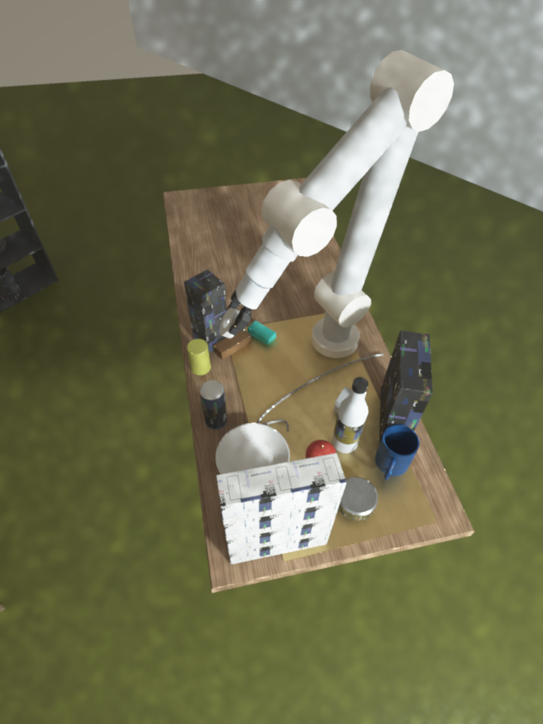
nearest to cam (point x=384, y=78|the mug at x=399, y=444): Point x=384, y=78
nearest to cam (point x=246, y=404|the box at x=406, y=382): The box at x=406, y=382
nearest to cam (point x=470, y=71|point x=279, y=477): Point x=279, y=477
